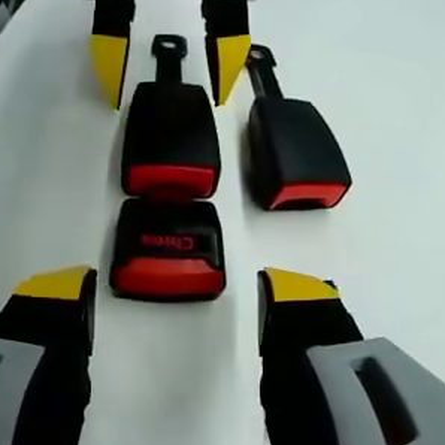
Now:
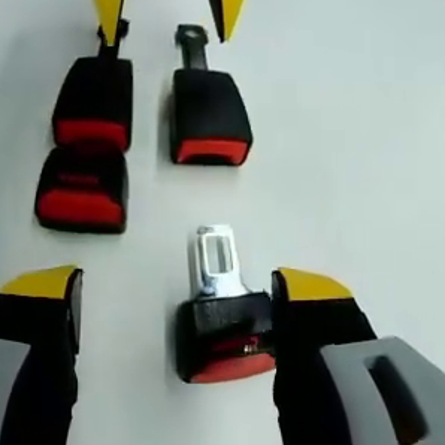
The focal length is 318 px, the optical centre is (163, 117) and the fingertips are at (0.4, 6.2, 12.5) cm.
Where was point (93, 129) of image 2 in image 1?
[172, 175]
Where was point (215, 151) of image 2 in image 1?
[312, 195]
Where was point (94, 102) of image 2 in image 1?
[168, 141]
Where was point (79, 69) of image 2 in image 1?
[142, 97]
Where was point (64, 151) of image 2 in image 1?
[139, 202]
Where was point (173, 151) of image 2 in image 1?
[263, 196]
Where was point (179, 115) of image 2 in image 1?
[271, 155]
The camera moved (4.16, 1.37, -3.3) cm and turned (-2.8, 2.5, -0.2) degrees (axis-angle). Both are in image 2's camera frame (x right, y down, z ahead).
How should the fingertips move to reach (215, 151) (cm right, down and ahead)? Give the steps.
Match in image 1: (312, 195)
Lens distortion: too large to triangulate
Depth ≈ 19.6 cm
Right of the camera = (x − centre x) × depth / focal length = (215 − 163) × 19.6 / 318 = 3.2 cm
Down from the camera = (y − centre y) × depth / focal length = (151 − 117) × 19.6 / 318 = 2.1 cm
Offset = (right, down, depth) − fingertips = (3.2, 2.1, 19.6) − (0.4, 6.2, 12.5) = (2.8, -4.1, 7.1) cm
Between the fingers? no
